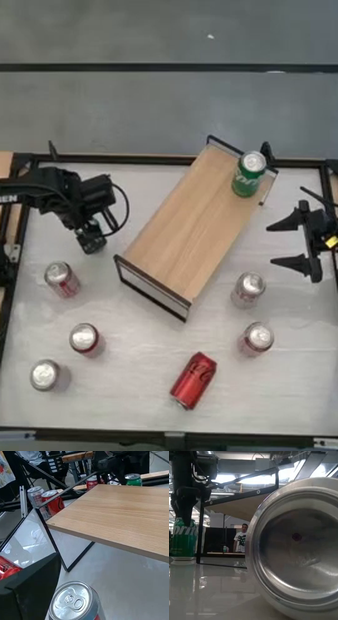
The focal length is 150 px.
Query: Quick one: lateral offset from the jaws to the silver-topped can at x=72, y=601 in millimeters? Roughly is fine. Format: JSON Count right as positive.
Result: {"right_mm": -46}
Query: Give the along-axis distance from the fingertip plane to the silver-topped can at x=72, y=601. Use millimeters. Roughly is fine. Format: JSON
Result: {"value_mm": 46}
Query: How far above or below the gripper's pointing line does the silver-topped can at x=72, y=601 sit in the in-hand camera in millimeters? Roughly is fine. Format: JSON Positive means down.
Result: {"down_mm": 80}
